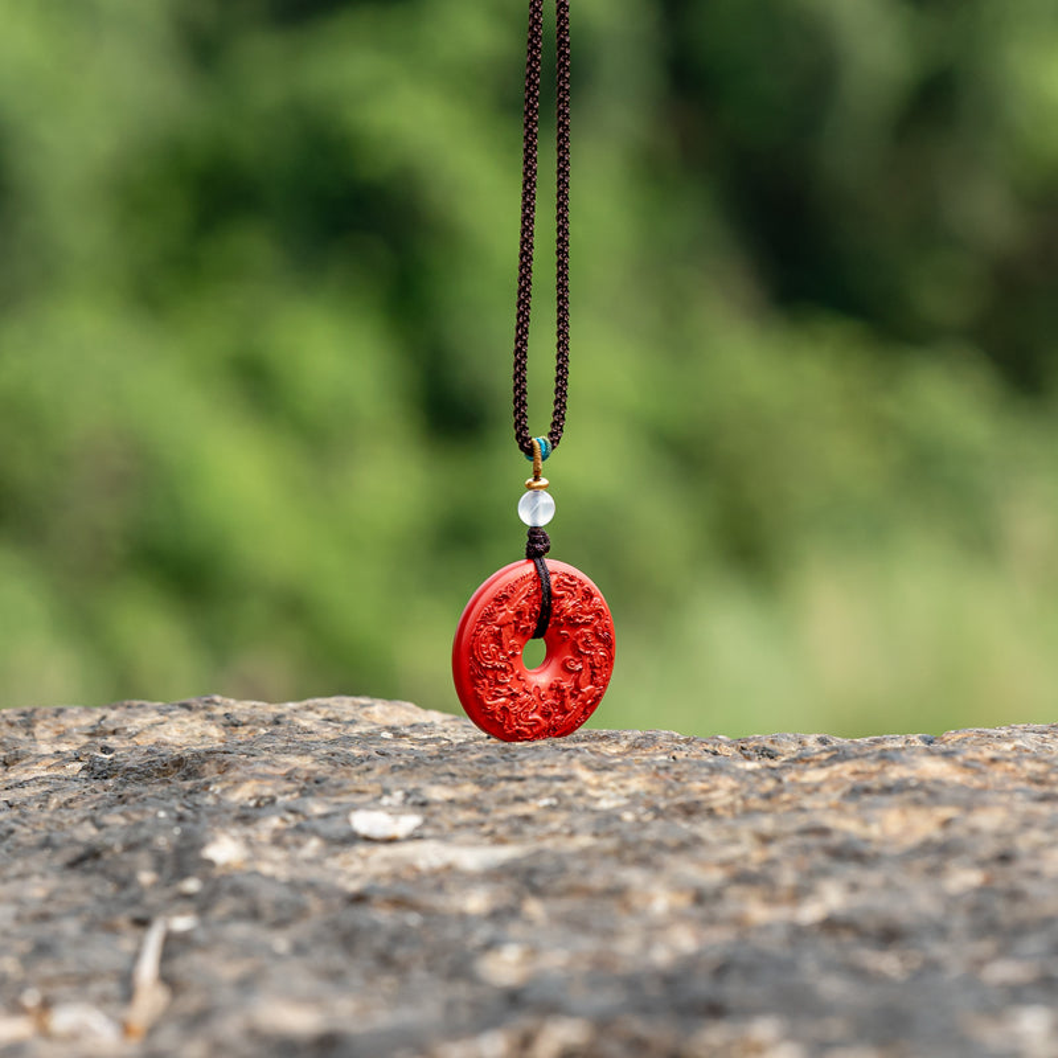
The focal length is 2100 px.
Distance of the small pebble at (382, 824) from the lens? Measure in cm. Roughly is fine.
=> 40 cm
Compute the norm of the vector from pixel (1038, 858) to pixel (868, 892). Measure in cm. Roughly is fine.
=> 3 cm
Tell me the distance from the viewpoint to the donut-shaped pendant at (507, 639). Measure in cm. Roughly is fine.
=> 47 cm
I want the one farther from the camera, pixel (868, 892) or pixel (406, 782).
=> Pixel (406, 782)
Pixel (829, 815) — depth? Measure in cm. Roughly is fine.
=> 38 cm
